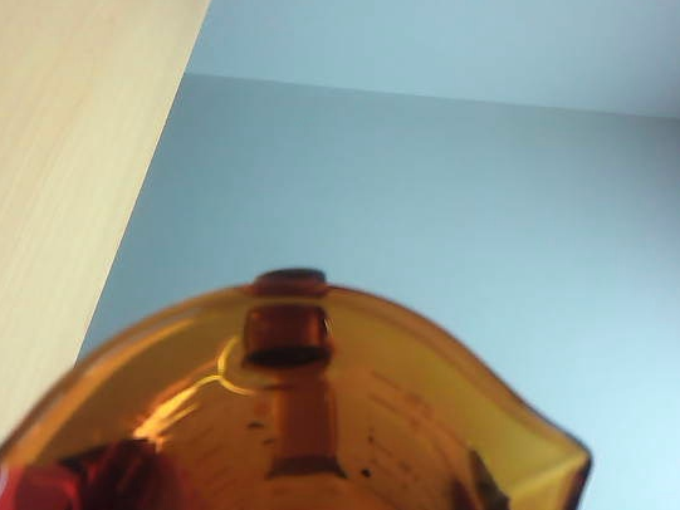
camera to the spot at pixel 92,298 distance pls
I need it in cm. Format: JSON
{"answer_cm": 66}
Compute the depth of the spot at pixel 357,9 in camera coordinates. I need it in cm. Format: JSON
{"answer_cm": 219}
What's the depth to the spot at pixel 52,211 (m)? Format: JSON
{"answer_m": 0.56}
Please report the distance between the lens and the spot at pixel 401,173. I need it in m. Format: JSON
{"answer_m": 2.30}
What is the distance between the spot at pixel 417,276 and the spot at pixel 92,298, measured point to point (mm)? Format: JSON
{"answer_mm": 1480}
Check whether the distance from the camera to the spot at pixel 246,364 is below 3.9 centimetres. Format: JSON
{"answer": false}
